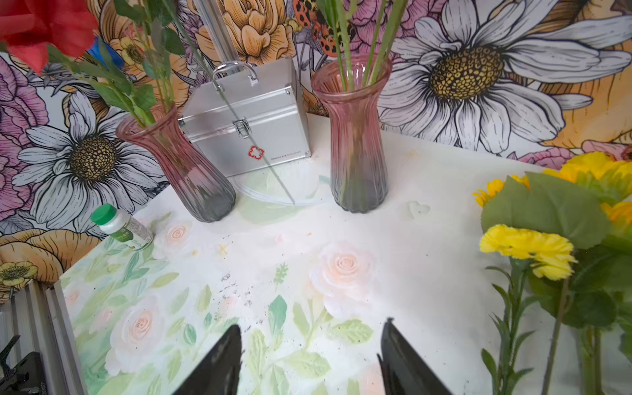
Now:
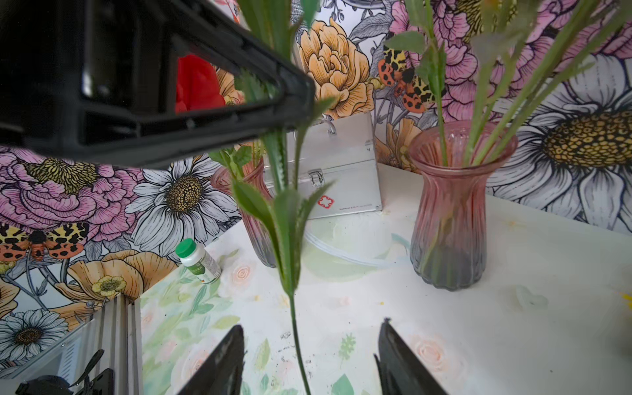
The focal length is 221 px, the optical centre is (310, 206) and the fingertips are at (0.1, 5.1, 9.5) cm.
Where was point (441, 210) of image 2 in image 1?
[346, 137]
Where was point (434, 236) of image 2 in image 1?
[345, 164]
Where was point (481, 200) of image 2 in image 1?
[374, 123]
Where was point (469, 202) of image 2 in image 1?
[366, 127]
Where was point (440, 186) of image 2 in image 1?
[339, 113]
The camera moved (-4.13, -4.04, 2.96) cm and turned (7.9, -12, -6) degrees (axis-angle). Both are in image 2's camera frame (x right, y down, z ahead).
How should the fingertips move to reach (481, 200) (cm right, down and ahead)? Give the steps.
Match in image 1: (374, 123)
Lens distortion: small
Without the rotation = (374, 123) rotated by (-7.9, 12, 6) degrees = (432, 160)
Parallax in x = 432 - 481 = -49 px
Pixels from centre = 432 - 310 = 122 px
Depth = (focal length · move right - pixels from centre · move ahead) / parallax = (221 · (-4.13) - 122 · 2.96) / (-49) = (-912.73 - 361.12) / (-49) = -1273.85 / (-49) = 26.0 cm
Right of the camera = (x - centre x) · depth / focal length = (481 - 310) · 26.0 / 221 = 20.1 cm
Down from the camera = (y - centre y) · depth / focal length = (200 - 206) · 26.0 / 221 = -0.7 cm
From the fingertips = (right, down, depth) - fingertips = (20.1, -0.7, 26.0) - (0.1, 5.1, 9.5) = (20.0, -5.8, 16.5) cm
Between the fingers? no
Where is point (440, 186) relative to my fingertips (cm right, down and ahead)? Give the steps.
Match in image 1: (339, 113)
Lens distortion: small
Without the rotation = (339, 113) rotated by (-7.9, 12, 6) degrees = (394, 149)
Parallax in x = 394 - 440 = -46 px
Pixels from centre = 394 - 310 = 84 px
Depth = (focal length · move right - pixels from centre · move ahead) / parallax = (221 · (-4.13) - 84 · 2.96) / (-46) = (-912.73 - 248.64) / (-46) = -1161.37 / (-46) = 25.2 cm
Right of the camera ≈ 14.8 cm
Down from the camera ≈ -2.1 cm
From the fingertips = (right, down, depth) - fingertips = (14.8, -2.1, 25.2) - (0.1, 5.1, 9.5) = (14.7, -7.2, 15.7) cm
Between the fingers? no
